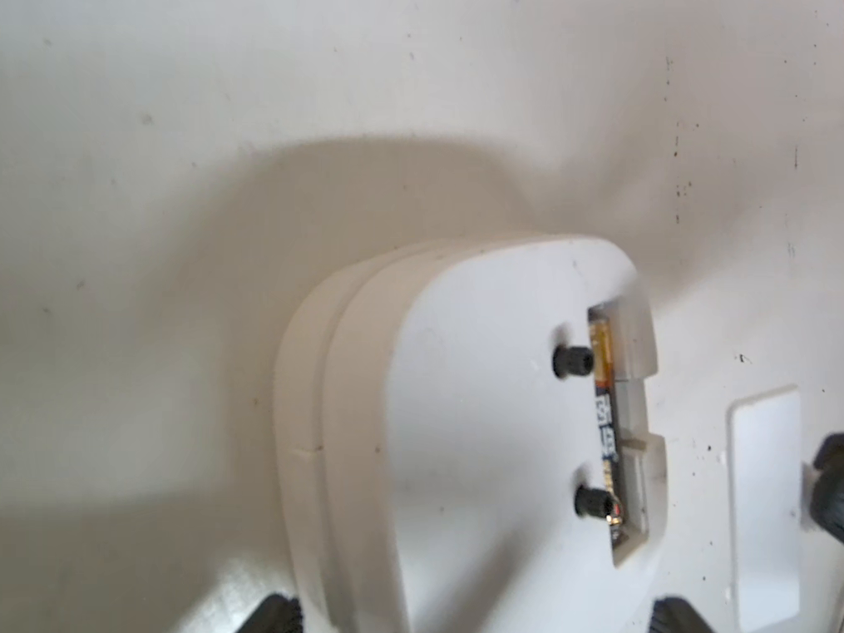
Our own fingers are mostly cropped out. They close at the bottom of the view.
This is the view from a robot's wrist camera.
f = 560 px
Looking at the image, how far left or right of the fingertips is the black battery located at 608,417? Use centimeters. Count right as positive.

3.4

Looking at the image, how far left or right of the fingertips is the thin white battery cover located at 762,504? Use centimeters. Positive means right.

15.0

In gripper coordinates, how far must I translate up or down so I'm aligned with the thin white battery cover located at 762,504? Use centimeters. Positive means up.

-13.3

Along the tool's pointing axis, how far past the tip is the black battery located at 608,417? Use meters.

0.055

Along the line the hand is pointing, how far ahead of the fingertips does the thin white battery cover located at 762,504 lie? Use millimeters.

158

